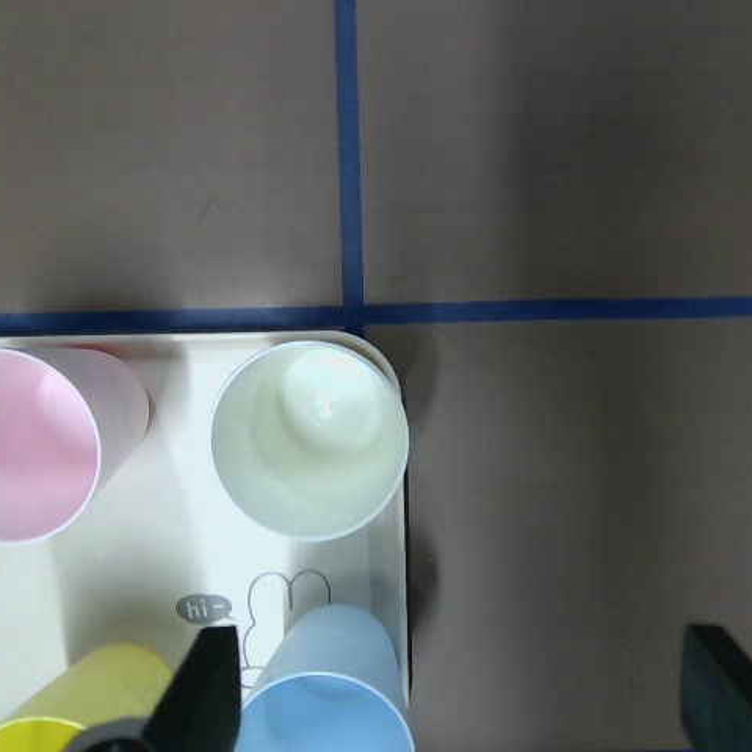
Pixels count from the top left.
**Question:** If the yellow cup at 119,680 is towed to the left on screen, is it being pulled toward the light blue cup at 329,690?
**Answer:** No.

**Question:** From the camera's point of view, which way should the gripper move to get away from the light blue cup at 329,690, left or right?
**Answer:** Right.

